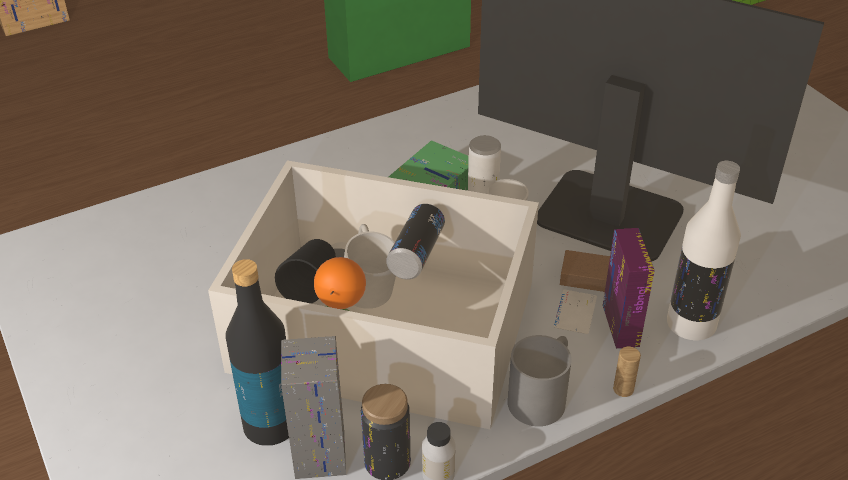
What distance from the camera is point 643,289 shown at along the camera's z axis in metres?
1.492

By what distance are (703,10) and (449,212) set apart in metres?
0.471

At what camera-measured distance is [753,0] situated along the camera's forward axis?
158.72 inches

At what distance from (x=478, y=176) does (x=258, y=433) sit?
584 millimetres

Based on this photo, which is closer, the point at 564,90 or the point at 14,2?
the point at 564,90

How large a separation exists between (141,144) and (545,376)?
2.238m

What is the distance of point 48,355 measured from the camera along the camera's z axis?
5.148ft

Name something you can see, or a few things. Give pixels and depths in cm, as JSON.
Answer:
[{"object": "jar", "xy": [386, 431], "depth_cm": 132.3}]

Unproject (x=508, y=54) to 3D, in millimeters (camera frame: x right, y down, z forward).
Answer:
(137, -300, 1695)

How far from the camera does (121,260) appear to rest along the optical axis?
1724 millimetres

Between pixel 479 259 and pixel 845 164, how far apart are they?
0.741m

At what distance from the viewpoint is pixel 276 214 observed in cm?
160.3

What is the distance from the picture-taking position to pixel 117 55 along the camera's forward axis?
3.801 meters

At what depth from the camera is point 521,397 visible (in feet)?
4.719

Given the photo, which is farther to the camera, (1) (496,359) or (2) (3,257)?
(2) (3,257)

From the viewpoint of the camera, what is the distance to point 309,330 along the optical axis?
142.6 cm

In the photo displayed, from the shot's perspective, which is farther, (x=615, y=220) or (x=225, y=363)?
(x=615, y=220)

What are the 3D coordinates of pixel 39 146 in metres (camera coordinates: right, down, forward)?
(-1.244, -0.303, 3.393)
